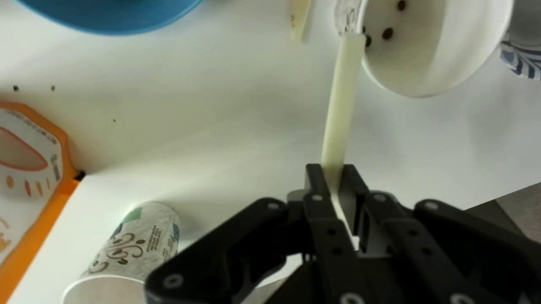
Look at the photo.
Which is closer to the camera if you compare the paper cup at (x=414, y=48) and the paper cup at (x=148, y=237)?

The paper cup at (x=414, y=48)

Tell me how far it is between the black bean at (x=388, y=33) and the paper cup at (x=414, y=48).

Approximately 1.6 inches

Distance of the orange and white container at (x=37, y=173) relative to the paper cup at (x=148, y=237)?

Approximately 4.1 inches

